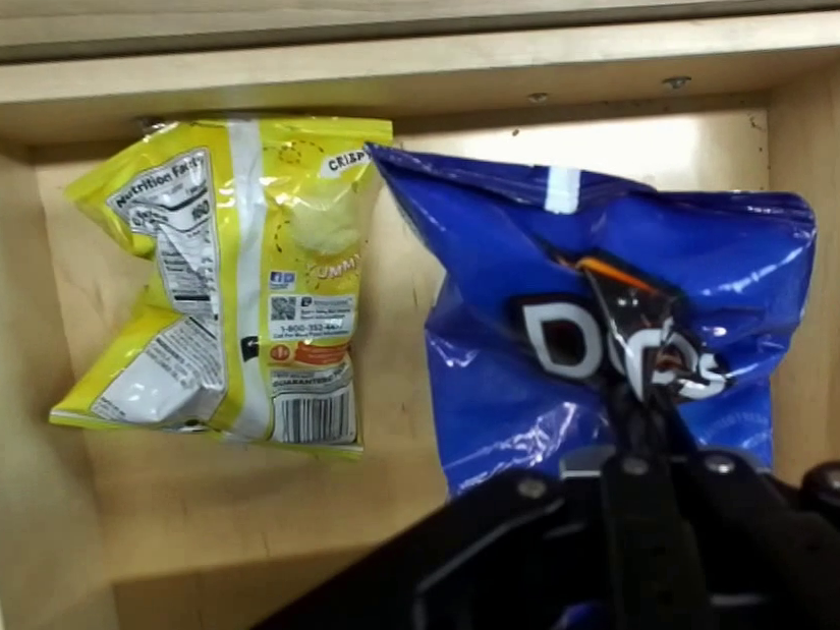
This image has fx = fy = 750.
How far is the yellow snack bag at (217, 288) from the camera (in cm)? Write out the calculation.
Real size ~ 12.7 cm
Edge pixels: (204, 429), (234, 119)
Size in the image = sqrt((234 - 204)**2 + (429 - 119)**2) = 311 px
Depth = focal length * real size / size in the image = 750 * 12.7 / 311 = 30.6 cm
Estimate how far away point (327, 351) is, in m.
0.317
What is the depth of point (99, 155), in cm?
32.9
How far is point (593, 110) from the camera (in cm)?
34.5
